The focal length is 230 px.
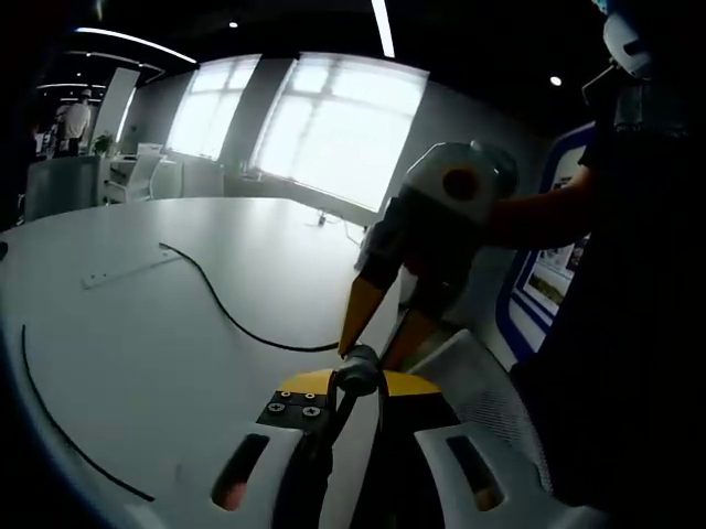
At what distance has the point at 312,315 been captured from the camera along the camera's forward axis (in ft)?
1.675

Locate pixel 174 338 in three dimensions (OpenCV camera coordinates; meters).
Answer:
(-0.291, 0.115, 0.275)

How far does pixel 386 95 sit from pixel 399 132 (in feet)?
1.715

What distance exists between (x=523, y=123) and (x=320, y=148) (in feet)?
7.663

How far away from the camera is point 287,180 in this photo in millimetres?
2576

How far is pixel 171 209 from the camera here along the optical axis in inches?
29.78

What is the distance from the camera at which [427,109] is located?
1943 millimetres

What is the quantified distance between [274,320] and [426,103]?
2515 mm

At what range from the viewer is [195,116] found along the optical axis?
2780 mm

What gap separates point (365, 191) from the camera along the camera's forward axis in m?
2.425

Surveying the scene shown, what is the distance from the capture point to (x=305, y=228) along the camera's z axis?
1.240 meters

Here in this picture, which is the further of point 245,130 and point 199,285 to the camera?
point 245,130

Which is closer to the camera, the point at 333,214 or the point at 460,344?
the point at 460,344

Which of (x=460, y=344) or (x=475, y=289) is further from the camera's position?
(x=475, y=289)

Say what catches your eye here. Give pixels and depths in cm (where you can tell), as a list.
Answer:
- dark cable [344,407]
- gland [355,369]: 11.0 cm

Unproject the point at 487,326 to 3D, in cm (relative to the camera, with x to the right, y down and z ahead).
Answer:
(131.3, 60.6, 204.9)

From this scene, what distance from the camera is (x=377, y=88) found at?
2102 millimetres

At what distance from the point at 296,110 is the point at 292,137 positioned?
0.386 meters
